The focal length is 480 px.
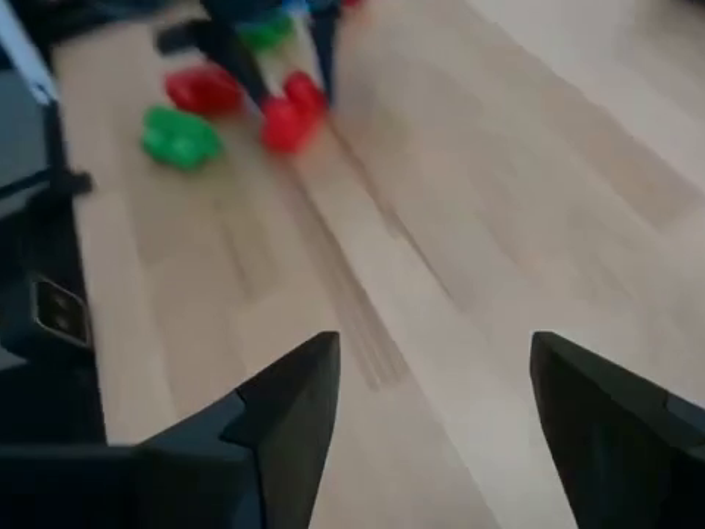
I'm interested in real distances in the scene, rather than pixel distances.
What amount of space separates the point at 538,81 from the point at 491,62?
4.9 centimetres

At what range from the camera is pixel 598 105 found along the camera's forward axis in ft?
1.220

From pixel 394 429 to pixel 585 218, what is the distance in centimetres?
19.4

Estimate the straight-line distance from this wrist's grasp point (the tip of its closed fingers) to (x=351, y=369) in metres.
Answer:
0.200

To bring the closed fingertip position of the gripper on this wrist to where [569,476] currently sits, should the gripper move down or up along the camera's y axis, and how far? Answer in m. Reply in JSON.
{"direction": "down", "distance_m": 0.020}

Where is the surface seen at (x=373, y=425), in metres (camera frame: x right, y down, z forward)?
(0.013, 0.094, 0.279)

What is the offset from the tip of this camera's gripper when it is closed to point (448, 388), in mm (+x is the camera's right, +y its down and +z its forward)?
(38, 55, 172)

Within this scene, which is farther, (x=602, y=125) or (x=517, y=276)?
(x=602, y=125)

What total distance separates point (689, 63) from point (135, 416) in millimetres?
500

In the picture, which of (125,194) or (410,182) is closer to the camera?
(410,182)

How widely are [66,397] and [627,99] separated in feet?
1.545

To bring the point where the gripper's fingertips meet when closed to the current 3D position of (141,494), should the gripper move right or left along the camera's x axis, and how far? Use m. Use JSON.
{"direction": "left", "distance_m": 0.036}

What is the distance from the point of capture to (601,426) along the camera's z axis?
7.3 centimetres

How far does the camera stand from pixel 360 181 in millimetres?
382

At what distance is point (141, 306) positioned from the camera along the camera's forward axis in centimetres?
36.3

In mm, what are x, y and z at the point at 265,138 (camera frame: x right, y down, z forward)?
(-73, -106, 412)

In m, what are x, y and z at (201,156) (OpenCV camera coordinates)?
(-0.130, -0.094, 0.431)

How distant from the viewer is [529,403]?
265 millimetres

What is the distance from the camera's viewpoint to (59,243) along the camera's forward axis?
417 millimetres

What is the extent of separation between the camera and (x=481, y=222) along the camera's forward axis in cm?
33.7

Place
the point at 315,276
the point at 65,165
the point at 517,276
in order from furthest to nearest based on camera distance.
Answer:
the point at 65,165 > the point at 315,276 > the point at 517,276

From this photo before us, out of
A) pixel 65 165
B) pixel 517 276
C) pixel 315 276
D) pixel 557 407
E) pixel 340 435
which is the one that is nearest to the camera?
pixel 557 407

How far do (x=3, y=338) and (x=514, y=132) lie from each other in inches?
15.01

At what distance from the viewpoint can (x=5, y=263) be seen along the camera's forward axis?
1.368 ft

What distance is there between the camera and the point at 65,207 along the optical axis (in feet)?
1.444

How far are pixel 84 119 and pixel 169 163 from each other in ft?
0.460

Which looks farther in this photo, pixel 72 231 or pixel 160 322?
pixel 72 231
